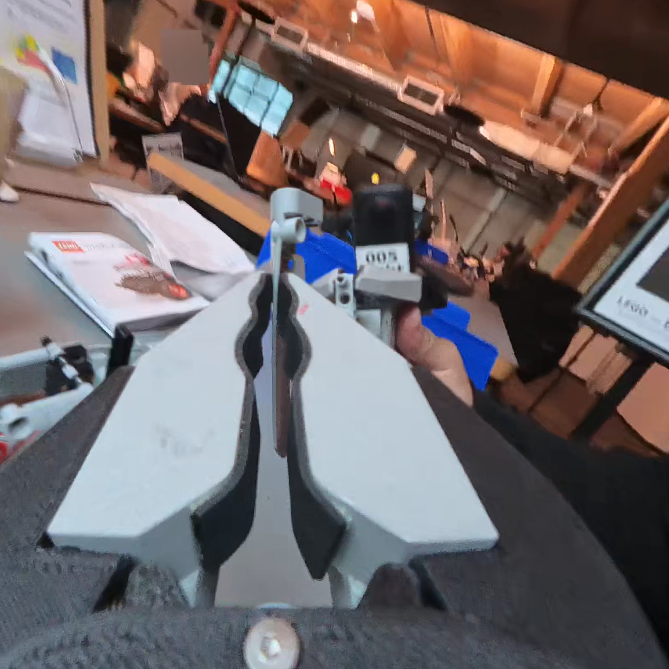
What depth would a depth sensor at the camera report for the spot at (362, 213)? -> 35.7 centimetres.
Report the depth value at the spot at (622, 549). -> 38.1 centimetres.
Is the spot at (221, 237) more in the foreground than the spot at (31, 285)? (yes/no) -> No.
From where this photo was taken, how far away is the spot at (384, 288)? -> 23.4 centimetres.
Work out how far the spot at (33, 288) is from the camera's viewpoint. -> 31.7 centimetres.
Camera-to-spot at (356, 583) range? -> 7.6 centimetres.
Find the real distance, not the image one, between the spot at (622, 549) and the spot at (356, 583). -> 38.6 centimetres.
